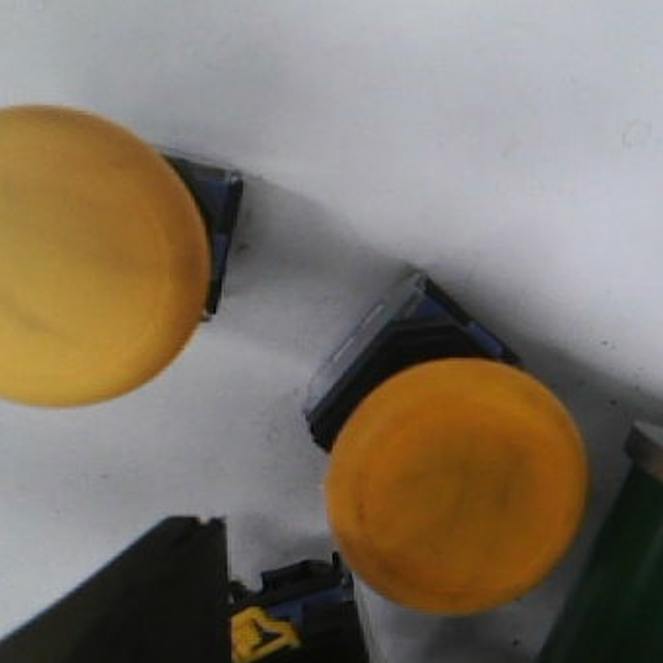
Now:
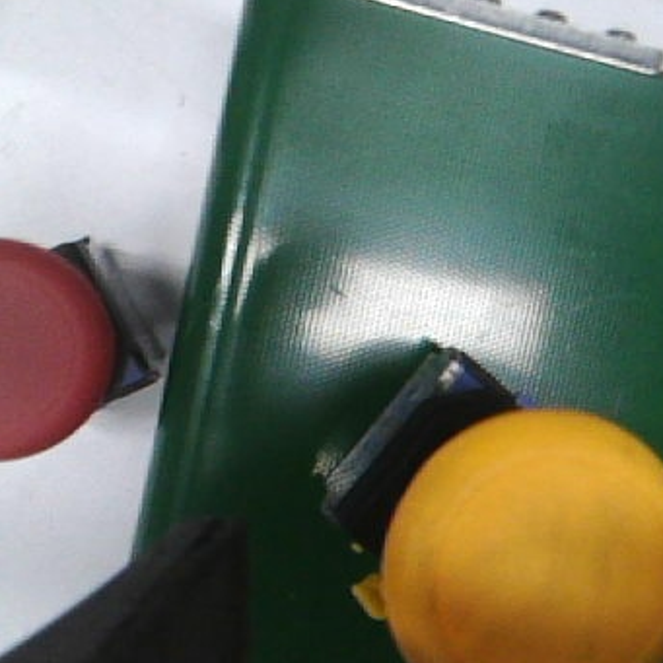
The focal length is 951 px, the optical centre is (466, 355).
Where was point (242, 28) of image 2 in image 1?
[633, 514]
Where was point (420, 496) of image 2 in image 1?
moved
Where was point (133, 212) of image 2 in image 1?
hidden
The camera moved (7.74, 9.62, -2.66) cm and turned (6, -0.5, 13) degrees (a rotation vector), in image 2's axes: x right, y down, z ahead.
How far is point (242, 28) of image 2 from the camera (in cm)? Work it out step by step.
Same point in image 1: (633, 514)
Lens distortion: small
Without the rotation = (633, 514) rotated by (-6, 0.5, -13) degrees = (689, 574)
Disparity in y = 574 − 28 = 546 px
Pixels from centre = 574 − 355 = 219 px
Depth = (focal length × move down − pixels from centre × move ahead) ÷ disparity = (951 × 9.62 − 219 × (-2.66)) ÷ 546 = (9148.62 − (-582.54)) ÷ 546 = 9731.16 ÷ 546 = 17.8 cm
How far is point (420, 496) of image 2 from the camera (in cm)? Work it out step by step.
Same point in image 1: it moved, so can't triangulate
Depth by eye ≈ 12.5 cm
